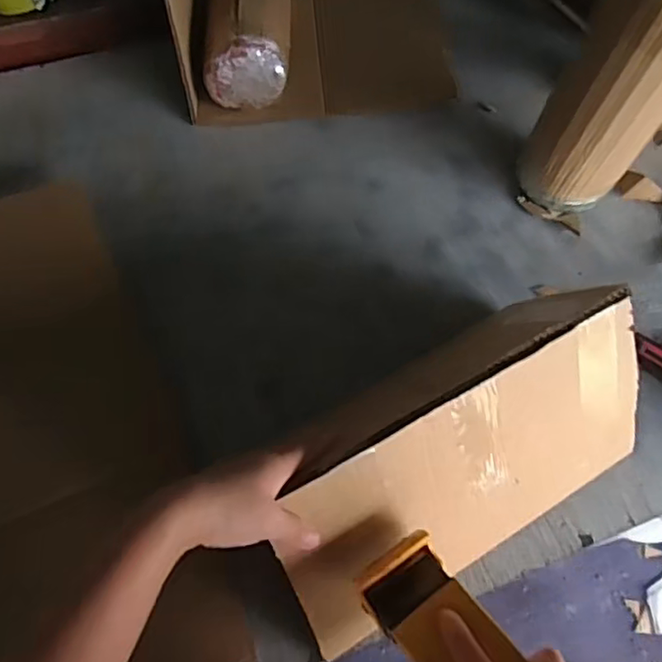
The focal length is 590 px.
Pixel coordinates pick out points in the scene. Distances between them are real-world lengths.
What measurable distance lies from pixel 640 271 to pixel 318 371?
40.9 cm

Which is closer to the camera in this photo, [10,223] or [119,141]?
[10,223]

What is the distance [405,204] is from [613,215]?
0.26m

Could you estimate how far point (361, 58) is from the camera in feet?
2.91

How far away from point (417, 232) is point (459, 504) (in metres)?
0.36

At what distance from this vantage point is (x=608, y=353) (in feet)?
1.61

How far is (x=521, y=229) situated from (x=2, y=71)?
0.82 metres

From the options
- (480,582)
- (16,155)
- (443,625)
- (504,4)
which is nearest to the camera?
(443,625)

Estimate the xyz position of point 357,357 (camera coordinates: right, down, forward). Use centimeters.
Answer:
(2.8, 2.7, 63.2)

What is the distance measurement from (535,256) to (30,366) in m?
0.67

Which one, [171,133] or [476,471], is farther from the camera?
[171,133]

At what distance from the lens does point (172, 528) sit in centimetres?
34.3

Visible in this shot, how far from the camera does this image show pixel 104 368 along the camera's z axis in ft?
2.53

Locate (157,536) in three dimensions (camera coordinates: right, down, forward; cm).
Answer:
(-9.9, 11.6, 33.7)

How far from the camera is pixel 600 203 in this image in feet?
2.46

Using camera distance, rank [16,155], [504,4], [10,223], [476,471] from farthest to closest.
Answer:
1. [504,4]
2. [16,155]
3. [10,223]
4. [476,471]

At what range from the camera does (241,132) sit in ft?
2.72

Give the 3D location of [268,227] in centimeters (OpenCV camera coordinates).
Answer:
(-8.0, -13.2, 73.8)

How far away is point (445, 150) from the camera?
0.80 meters

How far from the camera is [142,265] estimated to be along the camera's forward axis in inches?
25.60

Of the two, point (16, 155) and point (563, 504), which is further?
point (16, 155)

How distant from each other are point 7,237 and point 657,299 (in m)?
0.80

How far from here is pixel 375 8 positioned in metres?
0.94
